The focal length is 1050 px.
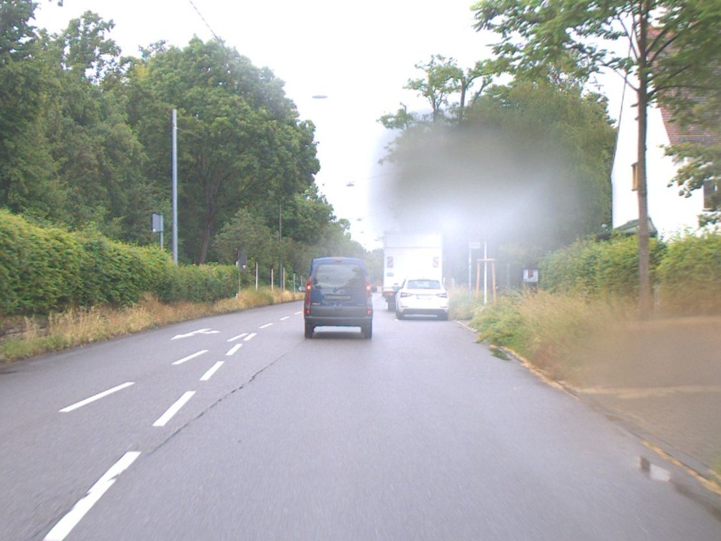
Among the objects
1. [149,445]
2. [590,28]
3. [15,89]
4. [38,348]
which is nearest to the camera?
[149,445]

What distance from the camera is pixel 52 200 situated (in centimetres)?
4079

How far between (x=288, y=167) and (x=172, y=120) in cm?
884

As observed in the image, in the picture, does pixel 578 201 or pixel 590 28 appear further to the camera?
pixel 578 201

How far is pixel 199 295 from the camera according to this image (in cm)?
4151

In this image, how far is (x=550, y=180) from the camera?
5939 centimetres

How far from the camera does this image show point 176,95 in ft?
245

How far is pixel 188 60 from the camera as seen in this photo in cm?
7843

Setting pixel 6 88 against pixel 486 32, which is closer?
pixel 486 32

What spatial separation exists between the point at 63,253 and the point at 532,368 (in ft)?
35.5

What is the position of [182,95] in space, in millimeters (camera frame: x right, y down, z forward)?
(-13498, -12619, 79533)

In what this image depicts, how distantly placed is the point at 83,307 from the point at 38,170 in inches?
576

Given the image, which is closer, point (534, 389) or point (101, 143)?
point (534, 389)

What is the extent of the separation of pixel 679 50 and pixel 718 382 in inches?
166

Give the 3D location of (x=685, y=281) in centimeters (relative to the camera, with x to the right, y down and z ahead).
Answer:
(722, 22, 2338)

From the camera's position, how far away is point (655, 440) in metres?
9.68

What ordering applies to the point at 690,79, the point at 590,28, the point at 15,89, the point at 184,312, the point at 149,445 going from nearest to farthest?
the point at 149,445 → the point at 590,28 → the point at 690,79 → the point at 184,312 → the point at 15,89

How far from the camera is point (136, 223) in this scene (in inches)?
2491

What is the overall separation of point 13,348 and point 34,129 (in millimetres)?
22219

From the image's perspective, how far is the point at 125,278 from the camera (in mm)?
29118

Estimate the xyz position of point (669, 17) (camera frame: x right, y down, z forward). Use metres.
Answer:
(4.16, -3.24, 14.14)

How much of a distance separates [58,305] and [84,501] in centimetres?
1829

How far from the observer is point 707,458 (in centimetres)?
878
